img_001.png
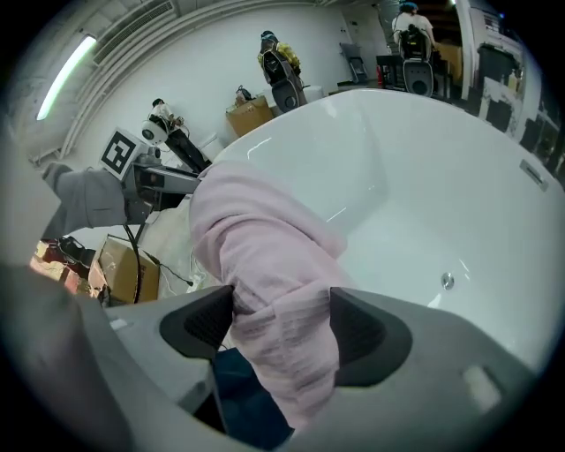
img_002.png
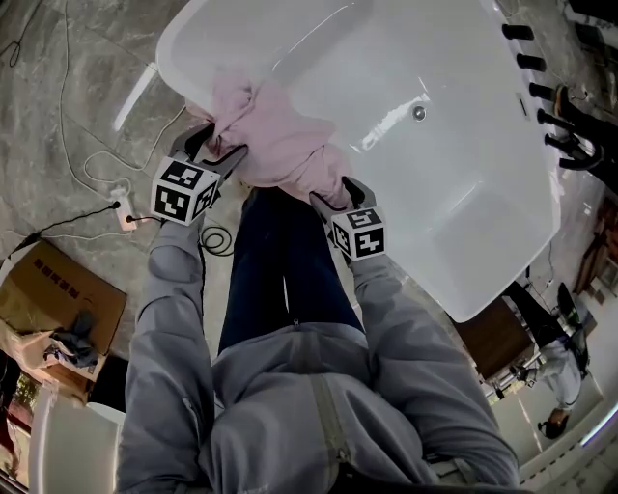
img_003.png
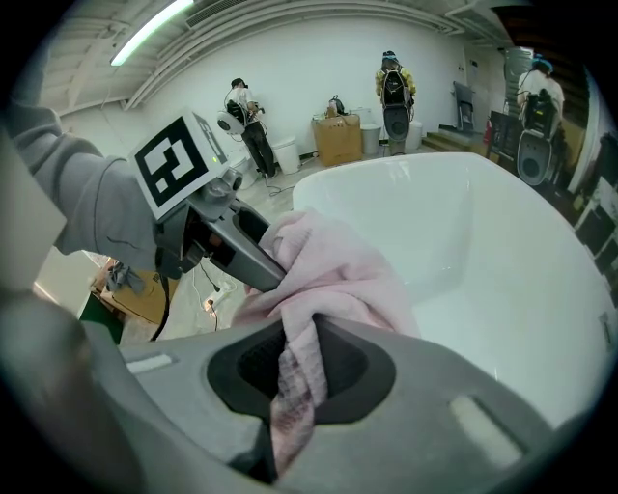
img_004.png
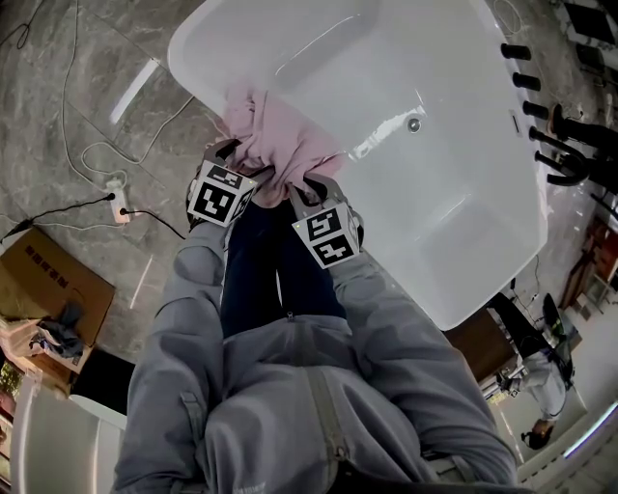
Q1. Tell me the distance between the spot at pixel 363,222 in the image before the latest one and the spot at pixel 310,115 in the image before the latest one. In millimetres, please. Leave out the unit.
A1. 2651

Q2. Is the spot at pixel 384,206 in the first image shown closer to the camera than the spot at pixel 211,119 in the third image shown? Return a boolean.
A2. true

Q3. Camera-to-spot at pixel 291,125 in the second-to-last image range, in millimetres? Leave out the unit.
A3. 2131

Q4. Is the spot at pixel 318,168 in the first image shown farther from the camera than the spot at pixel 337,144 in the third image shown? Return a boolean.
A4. false

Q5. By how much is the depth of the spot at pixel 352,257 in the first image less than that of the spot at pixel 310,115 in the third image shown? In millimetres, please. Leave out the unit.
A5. 1523

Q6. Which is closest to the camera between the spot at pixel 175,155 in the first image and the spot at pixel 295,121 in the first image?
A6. spot at pixel 295,121 in the first image

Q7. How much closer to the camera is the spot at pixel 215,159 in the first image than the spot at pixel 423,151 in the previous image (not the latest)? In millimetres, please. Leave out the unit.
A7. 1472

